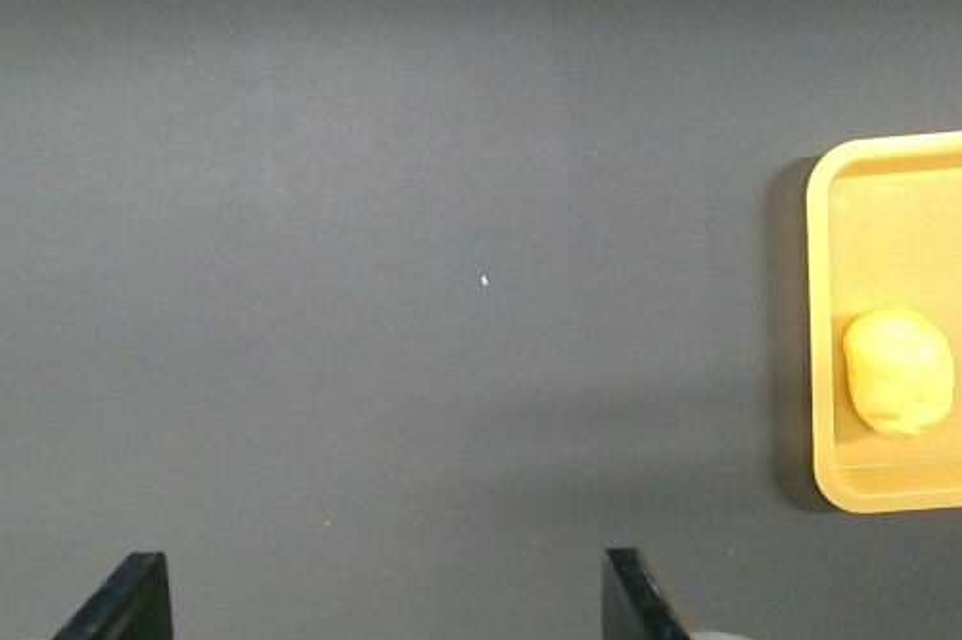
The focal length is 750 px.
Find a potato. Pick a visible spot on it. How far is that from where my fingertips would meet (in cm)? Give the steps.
Where the fingertips would meet: pixel (388, 599), depth ~ 16.4 cm
Potato: pixel (897, 370), depth ~ 48.8 cm
Ahead = object depth - fingertip depth = 48.8 - 16.4 = 32.4 cm
Right of the fingertips ~ 31.7 cm
Down from the fingertips ~ -2.8 cm
Total distance = sqrt(ahead**2 + right**2 + down**2) = sqrt(32.4**2 + 31.7**2 + (-2.8)**2) = 45.4 cm
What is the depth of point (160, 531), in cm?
57.0
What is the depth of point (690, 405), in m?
0.55
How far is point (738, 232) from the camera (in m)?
0.54
